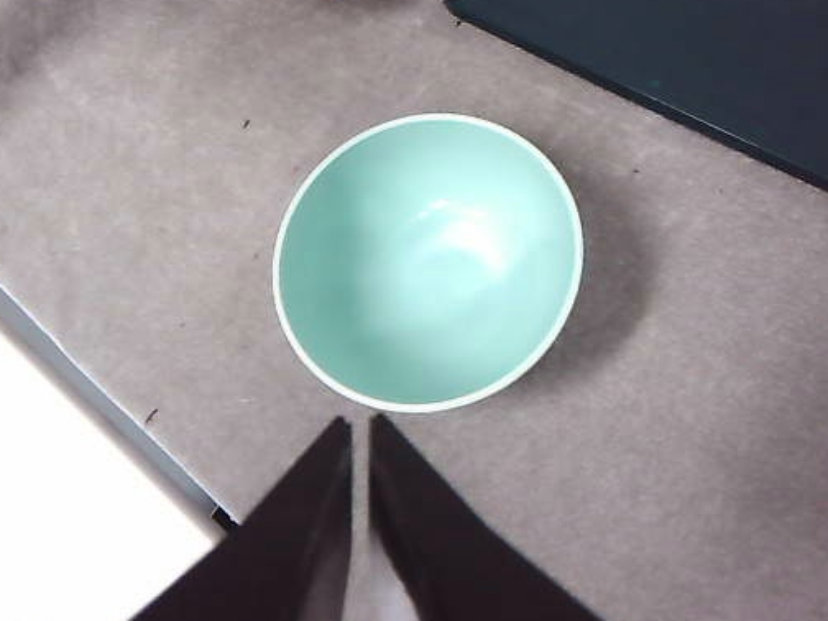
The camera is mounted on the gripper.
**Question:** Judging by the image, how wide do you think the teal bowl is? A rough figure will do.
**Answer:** 122 mm

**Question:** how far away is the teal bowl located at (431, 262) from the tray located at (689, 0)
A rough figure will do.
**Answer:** Best guess: 164 mm.

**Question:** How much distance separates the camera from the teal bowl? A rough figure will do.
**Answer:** Estimated at 337 mm.

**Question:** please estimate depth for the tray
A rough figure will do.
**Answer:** 334 mm, roughly.

